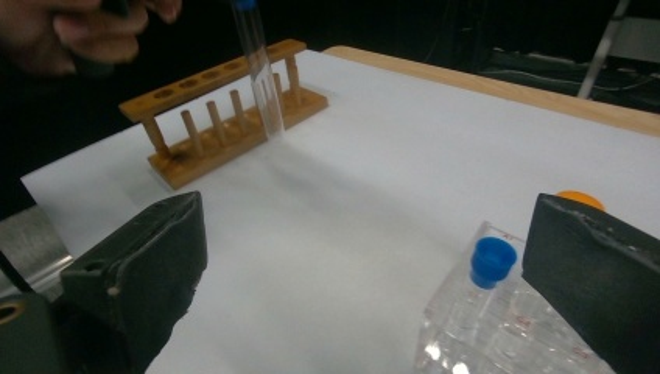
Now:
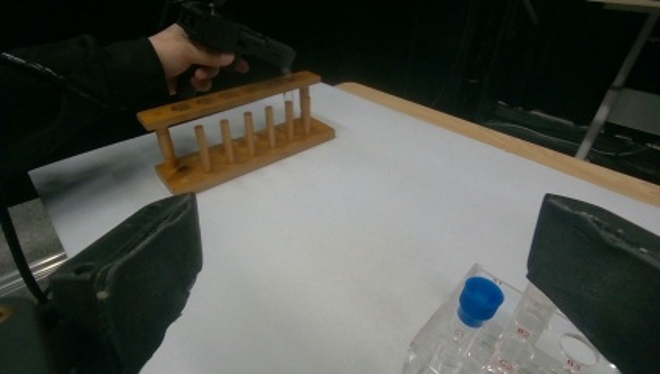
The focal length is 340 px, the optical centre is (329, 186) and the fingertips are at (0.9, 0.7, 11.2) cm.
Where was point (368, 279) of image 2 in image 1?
[376, 248]
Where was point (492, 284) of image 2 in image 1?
[503, 243]
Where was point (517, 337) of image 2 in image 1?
[532, 291]
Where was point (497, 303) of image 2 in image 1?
[510, 262]
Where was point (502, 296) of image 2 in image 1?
[514, 254]
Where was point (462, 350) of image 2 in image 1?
[478, 311]
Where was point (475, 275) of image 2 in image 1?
[485, 234]
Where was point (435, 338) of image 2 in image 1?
[448, 302]
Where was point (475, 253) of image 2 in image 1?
[483, 208]
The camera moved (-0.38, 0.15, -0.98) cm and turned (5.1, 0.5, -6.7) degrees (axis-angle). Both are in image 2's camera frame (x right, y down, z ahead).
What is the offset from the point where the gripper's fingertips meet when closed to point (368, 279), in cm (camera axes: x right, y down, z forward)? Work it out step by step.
Same point in image 1: (376, 248)
Lens distortion: small
With the camera's turn undone = (376, 248) rotated by (-5.1, -0.5, 6.7) degrees = (364, 285)
Disparity in y = 285 - 279 = 6 px, too small to triangulate
Estimated depth ≈ 29.6 cm
Right of the camera = (x - centre x) · depth / focal length = (368 - 329) · 29.6 / 340 = 3.4 cm
Down from the camera = (y - centre y) · depth / focal length = (279 - 186) · 29.6 / 340 = 8.1 cm
From the fingertips = (right, down, depth) - fingertips = (3.4, 8.1, 29.6) - (0.9, 0.7, 11.2) = (2.5, 7.4, 18.4) cm
Between the fingers? no
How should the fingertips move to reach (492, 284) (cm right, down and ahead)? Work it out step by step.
Same point in image 1: (503, 243)
Lens distortion: small
With the camera's turn undone = (503, 243) rotated by (-5.1, -0.5, 6.7) degrees = (493, 295)
Disparity in y = 295 - 284 = 11 px
Pixels from centre = 295 - 186 = 109 px
Depth = (focal length · move down - pixels from centre · move ahead) / disparity = (340 · 0.15 - 109 · (-0.98)) / 11 = (51 - (-106.82)) / 11 = 157.82 / 11 = 14.3 cm
Right of the camera = (x - centre x) · depth / focal length = (492 - 329) · 14.3 / 340 = 6.9 cm
Down from the camera = (y - centre y) · depth / focal length = (284 - 186) · 14.3 / 340 = 4.1 cm
From the fingertips = (right, down, depth) - fingertips = (6.9, 4.1, 14.3) - (0.9, 0.7, 11.2) = (6.0, 3.4, 3.1) cm
Between the fingers? no
